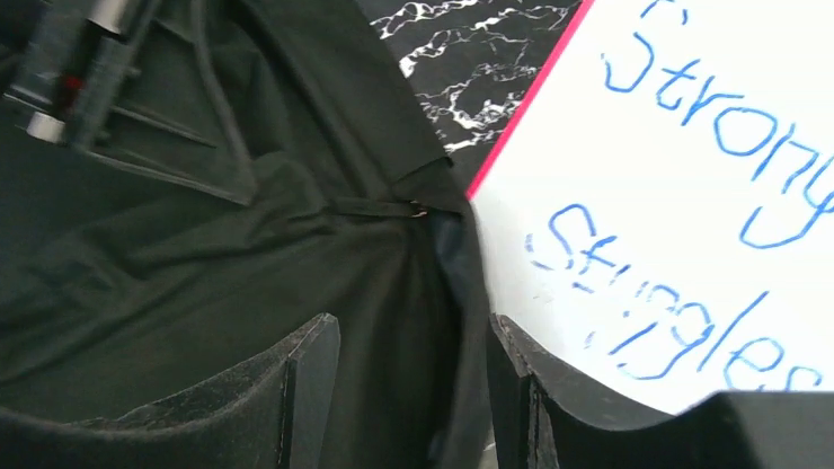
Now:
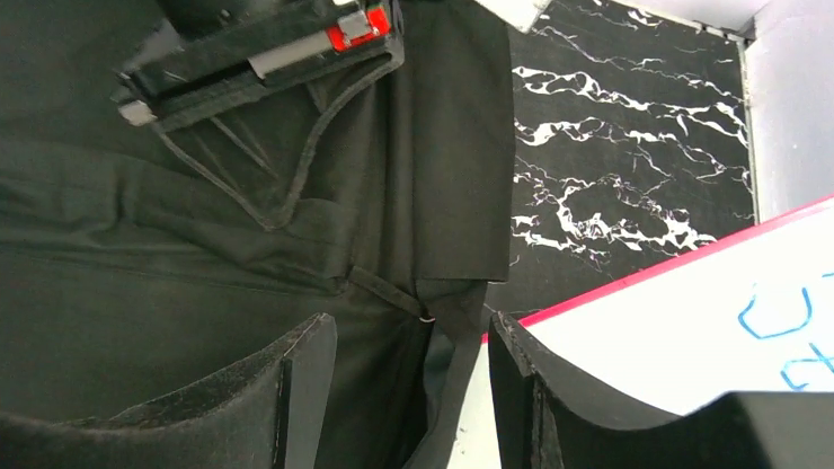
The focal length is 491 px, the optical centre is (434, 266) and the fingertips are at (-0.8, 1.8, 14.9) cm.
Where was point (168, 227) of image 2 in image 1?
[166, 259]
